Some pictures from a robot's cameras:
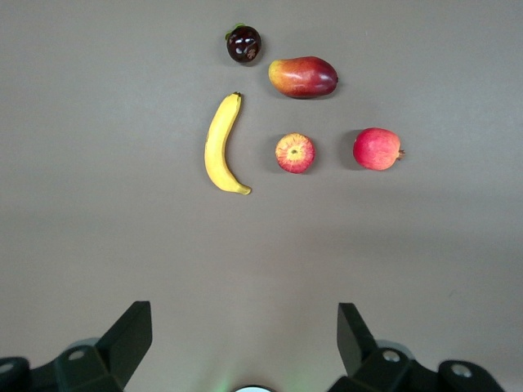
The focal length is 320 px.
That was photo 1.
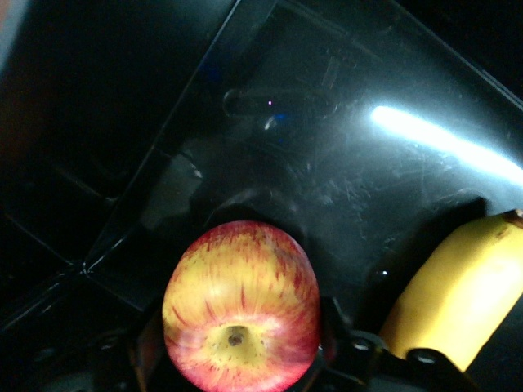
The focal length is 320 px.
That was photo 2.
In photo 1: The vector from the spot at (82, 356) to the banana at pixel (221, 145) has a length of 51.2cm.
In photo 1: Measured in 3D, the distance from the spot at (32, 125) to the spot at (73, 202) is 17.3cm.
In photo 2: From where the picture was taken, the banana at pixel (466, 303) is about 14.4cm away.
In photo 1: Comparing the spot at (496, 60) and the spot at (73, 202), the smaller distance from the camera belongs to the spot at (496, 60).
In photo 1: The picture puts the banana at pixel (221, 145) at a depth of 59.2cm.
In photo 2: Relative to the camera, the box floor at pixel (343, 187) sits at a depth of 16.8cm.
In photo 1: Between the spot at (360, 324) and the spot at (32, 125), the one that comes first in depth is the spot at (360, 324).
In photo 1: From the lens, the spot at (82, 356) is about 10.3cm away.
